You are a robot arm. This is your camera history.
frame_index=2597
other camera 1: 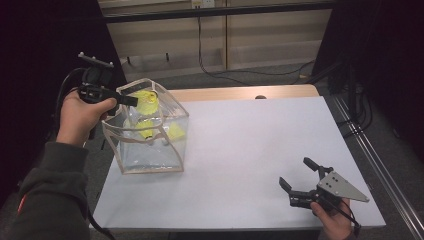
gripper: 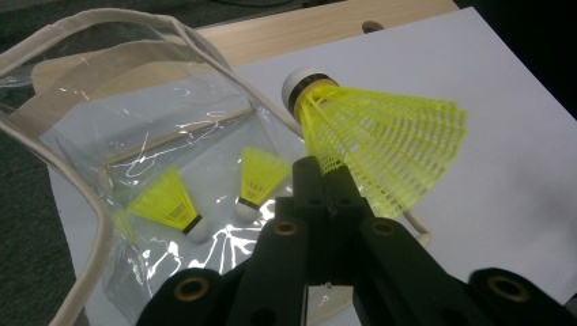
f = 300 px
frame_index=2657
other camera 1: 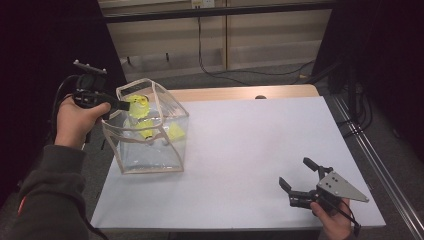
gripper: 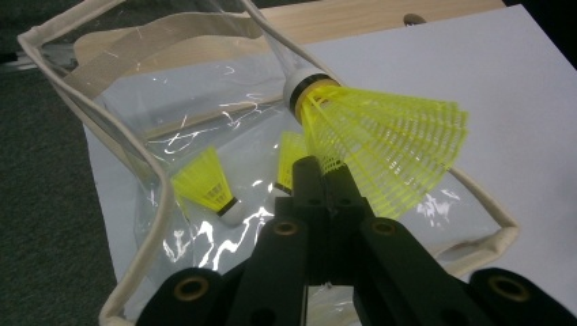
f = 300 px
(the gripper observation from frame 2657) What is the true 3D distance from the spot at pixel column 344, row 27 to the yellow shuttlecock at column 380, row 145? About 17.6 inches.
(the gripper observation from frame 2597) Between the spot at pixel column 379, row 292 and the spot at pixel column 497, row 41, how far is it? About 28.4 inches.
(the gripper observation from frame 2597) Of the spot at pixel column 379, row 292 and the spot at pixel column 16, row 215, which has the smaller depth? The spot at pixel column 379, row 292.
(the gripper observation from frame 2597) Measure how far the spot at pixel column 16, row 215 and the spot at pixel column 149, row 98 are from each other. About 36.4 inches.
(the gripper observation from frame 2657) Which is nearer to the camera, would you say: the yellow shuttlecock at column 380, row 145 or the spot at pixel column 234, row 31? The yellow shuttlecock at column 380, row 145.
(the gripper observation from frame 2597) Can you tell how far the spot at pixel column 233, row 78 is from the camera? About 7.7 inches.
